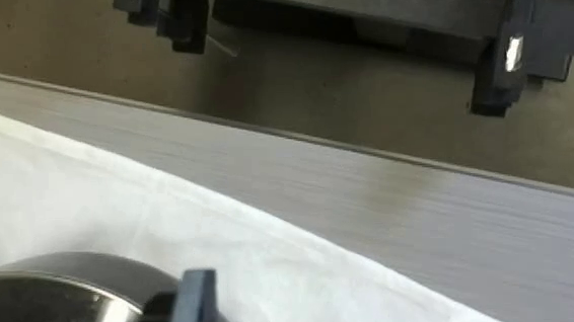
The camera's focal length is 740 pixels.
Input: Would the point at (276, 183) be farther from the viewpoint than the point at (72, 43)? Format: JSON
Output: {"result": false}
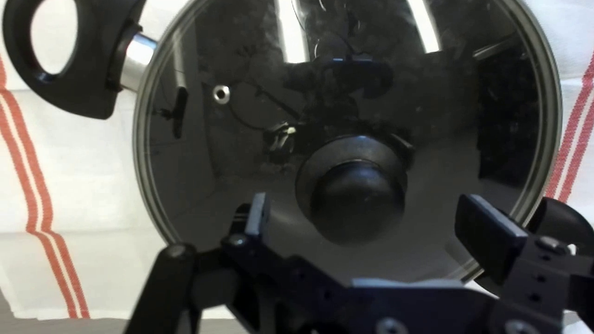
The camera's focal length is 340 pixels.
Input: Would the point at (197, 300) be farther from the viewpoint than the black knob at (357, 199)? Format: JSON
Output: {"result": false}
